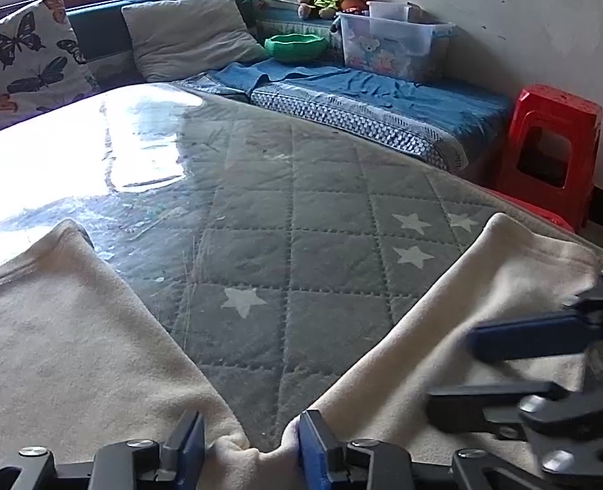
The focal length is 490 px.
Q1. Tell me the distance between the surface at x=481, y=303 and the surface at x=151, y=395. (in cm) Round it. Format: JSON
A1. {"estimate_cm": 16}

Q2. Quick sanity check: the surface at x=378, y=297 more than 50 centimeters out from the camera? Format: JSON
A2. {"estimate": false}

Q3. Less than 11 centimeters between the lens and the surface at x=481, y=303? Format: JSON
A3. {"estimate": false}

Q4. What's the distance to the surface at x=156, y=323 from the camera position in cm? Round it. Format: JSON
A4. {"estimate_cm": 21}

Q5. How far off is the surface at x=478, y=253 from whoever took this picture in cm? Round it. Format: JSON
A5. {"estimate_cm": 26}

